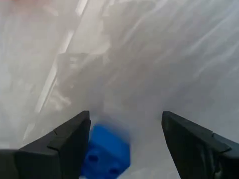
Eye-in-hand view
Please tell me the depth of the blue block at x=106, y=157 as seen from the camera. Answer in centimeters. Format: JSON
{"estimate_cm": 10.4}

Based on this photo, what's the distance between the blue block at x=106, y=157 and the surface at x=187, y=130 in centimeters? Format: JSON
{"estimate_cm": 5.5}

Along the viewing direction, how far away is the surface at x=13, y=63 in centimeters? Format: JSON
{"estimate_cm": 10.3}

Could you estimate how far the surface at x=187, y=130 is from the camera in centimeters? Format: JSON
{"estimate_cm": 7.7}

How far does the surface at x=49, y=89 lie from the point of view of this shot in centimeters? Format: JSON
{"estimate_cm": 10.9}

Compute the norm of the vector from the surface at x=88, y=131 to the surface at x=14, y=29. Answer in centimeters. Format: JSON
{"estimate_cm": 7.9}

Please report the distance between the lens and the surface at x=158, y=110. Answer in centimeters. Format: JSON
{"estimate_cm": 11.3}

